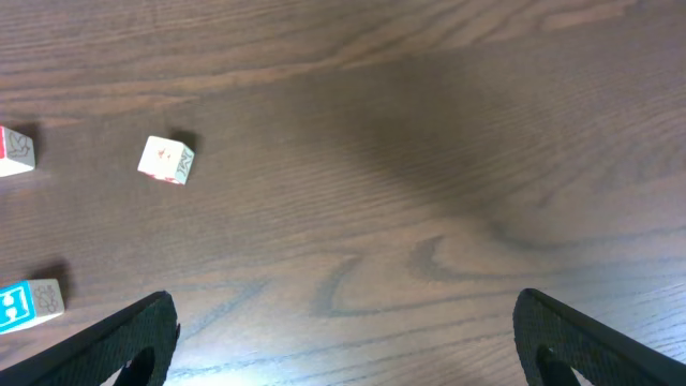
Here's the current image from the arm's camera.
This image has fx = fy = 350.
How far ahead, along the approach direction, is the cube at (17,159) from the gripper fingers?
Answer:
19.6cm along the approach axis.
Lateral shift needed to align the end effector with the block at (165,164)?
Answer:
About 14.4cm left, I think.
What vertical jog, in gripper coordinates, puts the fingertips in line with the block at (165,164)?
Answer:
It's 2.6cm down.
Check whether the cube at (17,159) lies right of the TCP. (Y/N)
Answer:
N
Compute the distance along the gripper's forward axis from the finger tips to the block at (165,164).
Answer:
It's 19.3cm.
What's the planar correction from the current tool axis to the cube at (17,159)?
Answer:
Move the gripper 26.7cm left and 2.3cm down.
